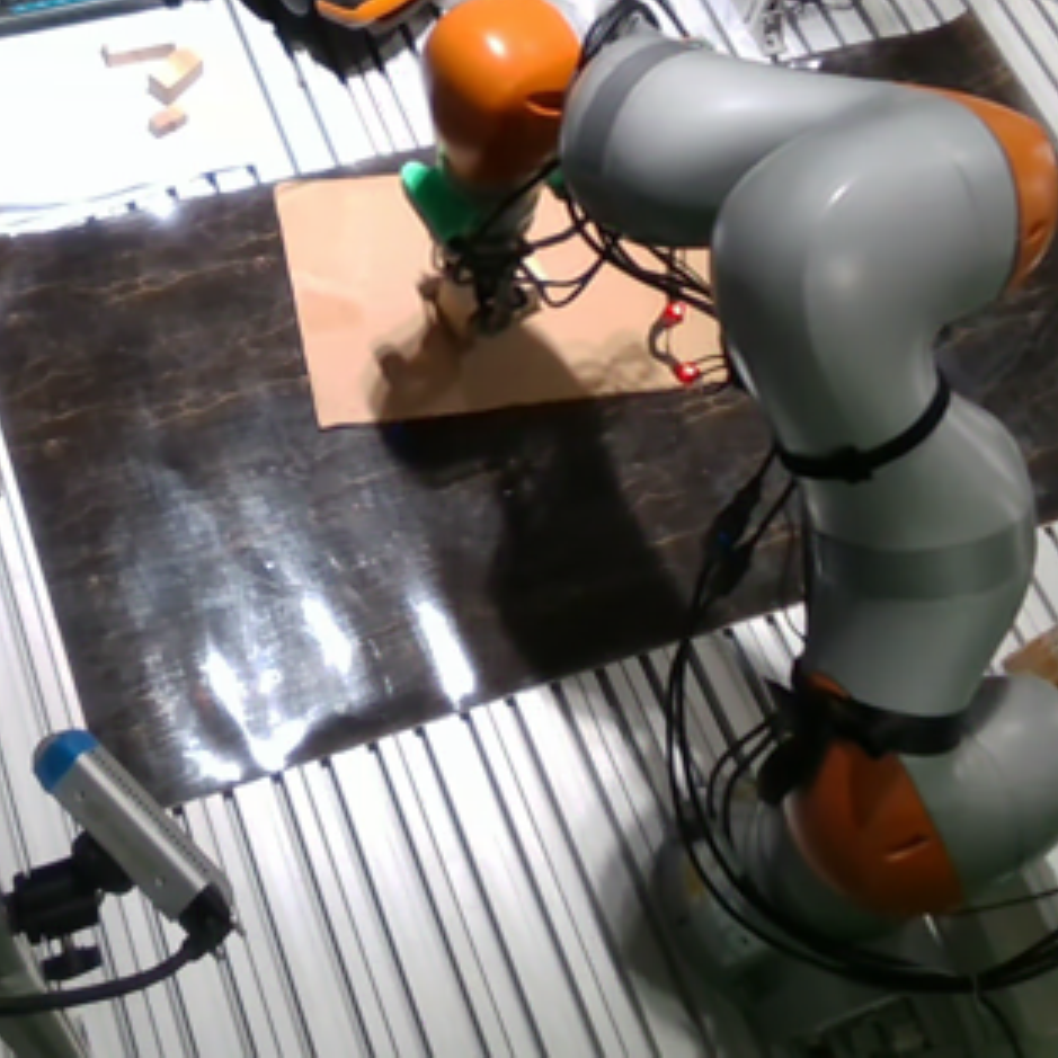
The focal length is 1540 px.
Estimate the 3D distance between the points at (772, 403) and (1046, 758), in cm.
30.8
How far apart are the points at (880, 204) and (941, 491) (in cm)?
17.5
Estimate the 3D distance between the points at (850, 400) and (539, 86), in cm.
39.4
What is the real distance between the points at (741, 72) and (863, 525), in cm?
29.9
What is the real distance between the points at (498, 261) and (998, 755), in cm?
63.1
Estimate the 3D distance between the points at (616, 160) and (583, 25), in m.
0.213
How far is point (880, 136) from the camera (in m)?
0.853
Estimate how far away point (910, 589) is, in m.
0.910
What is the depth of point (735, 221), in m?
0.862
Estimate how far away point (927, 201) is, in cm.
82.7
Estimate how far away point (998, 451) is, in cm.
89.6
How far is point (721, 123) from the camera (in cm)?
96.6
